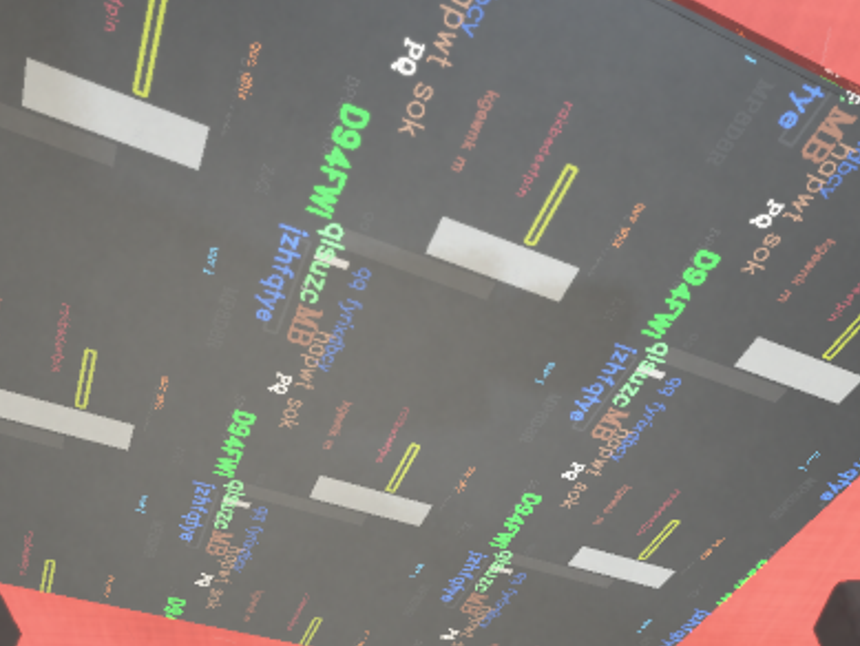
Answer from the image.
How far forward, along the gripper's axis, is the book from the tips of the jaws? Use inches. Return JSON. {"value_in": 2.6}
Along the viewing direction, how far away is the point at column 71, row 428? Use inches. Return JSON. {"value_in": 6.6}
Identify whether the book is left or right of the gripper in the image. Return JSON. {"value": "left"}
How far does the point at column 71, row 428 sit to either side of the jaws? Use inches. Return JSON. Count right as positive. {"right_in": -2.8}
